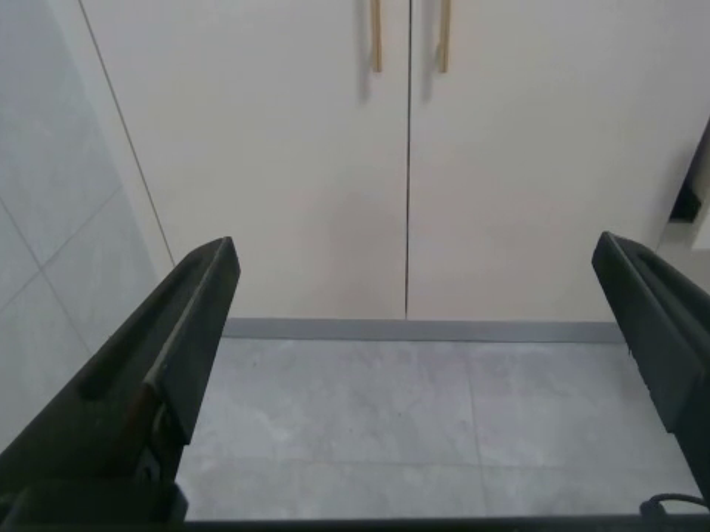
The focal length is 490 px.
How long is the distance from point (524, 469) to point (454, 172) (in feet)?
1.67

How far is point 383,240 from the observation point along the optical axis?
0.81m

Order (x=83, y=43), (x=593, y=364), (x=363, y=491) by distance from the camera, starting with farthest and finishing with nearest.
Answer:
(x=593, y=364), (x=363, y=491), (x=83, y=43)

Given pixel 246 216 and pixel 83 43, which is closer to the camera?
pixel 83 43

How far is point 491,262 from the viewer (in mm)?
816

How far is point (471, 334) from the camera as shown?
3.252 feet

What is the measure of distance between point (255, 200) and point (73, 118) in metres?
0.27

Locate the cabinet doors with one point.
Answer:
(407,148)

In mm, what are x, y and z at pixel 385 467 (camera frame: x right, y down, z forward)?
(52, 344, 811)

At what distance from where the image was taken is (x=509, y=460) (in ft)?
2.63

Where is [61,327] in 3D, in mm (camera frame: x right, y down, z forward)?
(-383, 80, 645)

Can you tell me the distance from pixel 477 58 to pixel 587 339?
0.65 meters

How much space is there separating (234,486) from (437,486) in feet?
1.10

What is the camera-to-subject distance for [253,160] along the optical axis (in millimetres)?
735

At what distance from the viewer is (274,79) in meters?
0.65

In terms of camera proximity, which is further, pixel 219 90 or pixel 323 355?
pixel 323 355

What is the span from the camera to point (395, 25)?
594mm

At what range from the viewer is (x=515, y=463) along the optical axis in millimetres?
798
